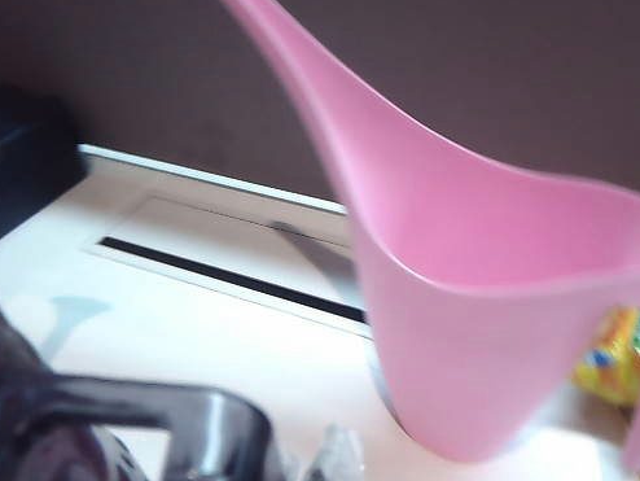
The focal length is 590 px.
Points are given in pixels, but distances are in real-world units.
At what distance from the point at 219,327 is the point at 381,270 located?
246 millimetres

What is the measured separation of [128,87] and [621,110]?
48.3 centimetres

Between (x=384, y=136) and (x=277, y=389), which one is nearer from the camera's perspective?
(x=384, y=136)

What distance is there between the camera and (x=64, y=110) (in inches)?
26.57

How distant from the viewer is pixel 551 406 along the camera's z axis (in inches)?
17.45

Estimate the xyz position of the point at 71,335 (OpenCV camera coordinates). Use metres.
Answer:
(-0.215, 0.082, 0.525)

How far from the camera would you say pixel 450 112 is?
49.8 cm

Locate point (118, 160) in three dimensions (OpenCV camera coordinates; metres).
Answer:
(-0.246, -0.098, 0.739)

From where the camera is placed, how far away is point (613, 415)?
43.4 centimetres

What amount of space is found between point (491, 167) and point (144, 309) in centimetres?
34.2

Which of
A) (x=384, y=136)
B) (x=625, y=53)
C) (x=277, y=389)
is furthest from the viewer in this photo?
(x=277, y=389)

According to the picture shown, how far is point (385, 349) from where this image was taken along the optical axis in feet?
1.21

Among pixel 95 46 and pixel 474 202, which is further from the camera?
pixel 95 46

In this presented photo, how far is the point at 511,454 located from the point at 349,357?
0.479 feet

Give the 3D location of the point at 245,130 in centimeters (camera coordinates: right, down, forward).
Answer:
(-7.7, -11.4, 61.7)

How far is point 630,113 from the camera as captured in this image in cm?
43.2

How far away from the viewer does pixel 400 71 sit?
49.6 cm

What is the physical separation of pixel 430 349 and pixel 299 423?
15.9 cm

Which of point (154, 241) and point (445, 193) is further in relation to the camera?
point (154, 241)

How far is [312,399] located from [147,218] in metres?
0.30

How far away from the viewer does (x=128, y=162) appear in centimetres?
73.5

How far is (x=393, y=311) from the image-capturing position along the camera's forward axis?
33.2 centimetres

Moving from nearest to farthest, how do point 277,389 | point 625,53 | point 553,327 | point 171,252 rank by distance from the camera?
1. point 553,327
2. point 625,53
3. point 277,389
4. point 171,252
